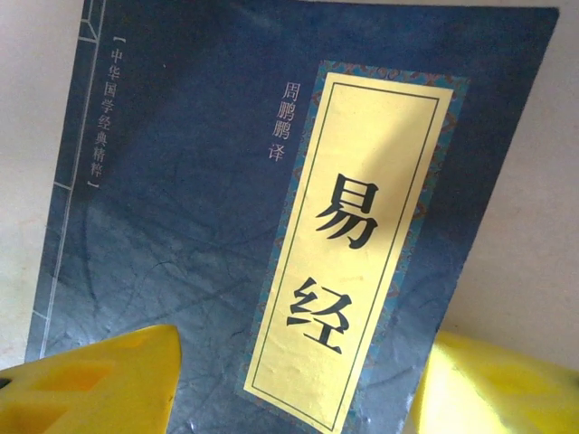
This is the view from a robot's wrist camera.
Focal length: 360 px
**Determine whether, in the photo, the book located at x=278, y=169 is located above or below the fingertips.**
The book located at x=278, y=169 appears above the fingertips in the photo.

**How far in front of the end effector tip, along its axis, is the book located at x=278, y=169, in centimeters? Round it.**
Around 3 cm to go.

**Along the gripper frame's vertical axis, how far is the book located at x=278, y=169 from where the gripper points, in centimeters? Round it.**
The gripper should go 4 cm up.

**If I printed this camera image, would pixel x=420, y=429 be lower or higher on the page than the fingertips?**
In the camera image, pixel x=420, y=429 appears lower than the fingertips.

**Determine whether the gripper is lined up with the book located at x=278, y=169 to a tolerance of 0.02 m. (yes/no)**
No

